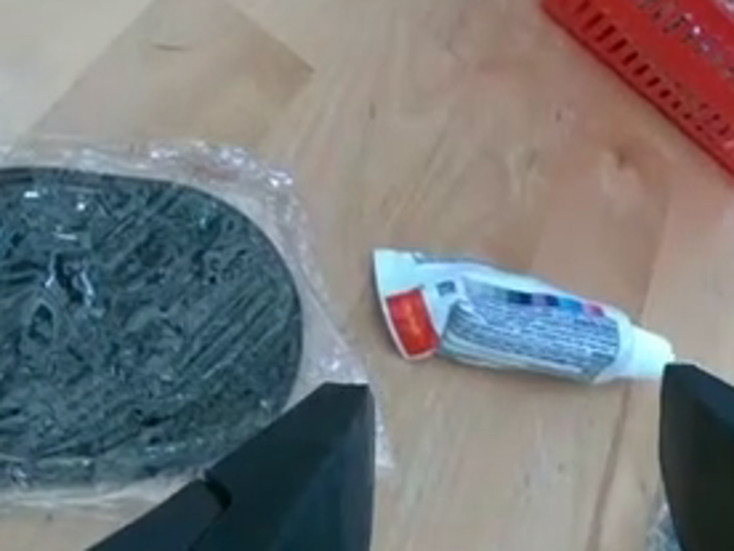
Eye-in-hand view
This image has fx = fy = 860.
**Question:** Would panning the wrist camera slightly left bring the bagged dark disc at (81, 302) nearer the image centre? Return JSON.
**Answer:** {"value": "yes"}

**Question:** Sweeping your eyes right to left across the picture, which one do you see second, the bagged dark disc at (81, 302) or the white toothpaste tube at (469, 312)? Return JSON.
**Answer:** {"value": "the bagged dark disc"}

